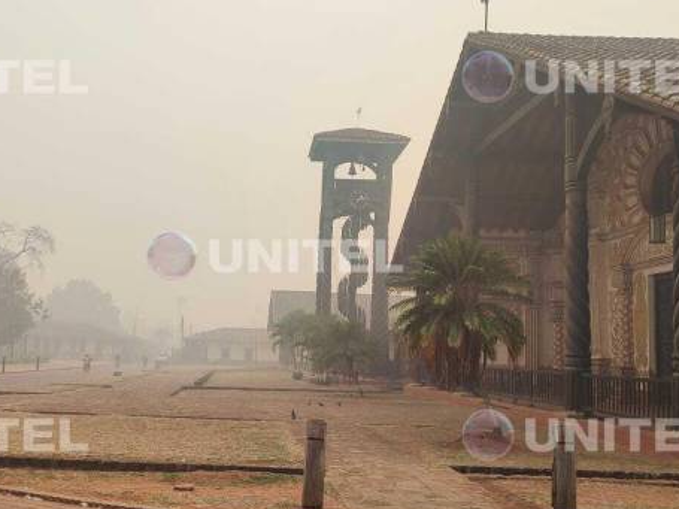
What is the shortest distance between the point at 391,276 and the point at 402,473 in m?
6.51

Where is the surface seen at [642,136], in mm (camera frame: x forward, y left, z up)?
(18733, -6633, 2602)

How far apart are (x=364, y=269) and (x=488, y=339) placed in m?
34.2

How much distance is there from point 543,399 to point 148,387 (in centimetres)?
2024

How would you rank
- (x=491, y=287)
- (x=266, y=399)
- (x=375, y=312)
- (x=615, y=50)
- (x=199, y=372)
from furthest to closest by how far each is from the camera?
1. (x=199, y=372)
2. (x=375, y=312)
3. (x=266, y=399)
4. (x=615, y=50)
5. (x=491, y=287)

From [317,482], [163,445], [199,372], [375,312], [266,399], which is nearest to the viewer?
[317,482]

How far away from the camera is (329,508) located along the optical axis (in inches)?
321

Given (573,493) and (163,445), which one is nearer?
(573,493)

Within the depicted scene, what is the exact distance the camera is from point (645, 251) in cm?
1854

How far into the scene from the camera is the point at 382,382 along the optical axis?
36.2m

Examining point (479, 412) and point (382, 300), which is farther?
point (382, 300)

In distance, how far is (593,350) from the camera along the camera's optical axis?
821 inches

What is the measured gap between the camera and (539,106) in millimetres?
19620

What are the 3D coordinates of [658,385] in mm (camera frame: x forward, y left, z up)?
(13583, -5081, -2116)

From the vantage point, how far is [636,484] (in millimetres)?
10704

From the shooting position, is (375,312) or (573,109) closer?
(573,109)

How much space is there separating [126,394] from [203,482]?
18723 millimetres

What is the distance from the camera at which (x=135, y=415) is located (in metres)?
18.3

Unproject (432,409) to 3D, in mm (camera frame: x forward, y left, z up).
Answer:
(22572, -2512, -4290)

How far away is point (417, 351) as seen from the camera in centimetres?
1543

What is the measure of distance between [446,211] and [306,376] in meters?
24.5

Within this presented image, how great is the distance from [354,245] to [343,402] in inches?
894

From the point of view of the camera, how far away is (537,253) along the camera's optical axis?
25326 mm
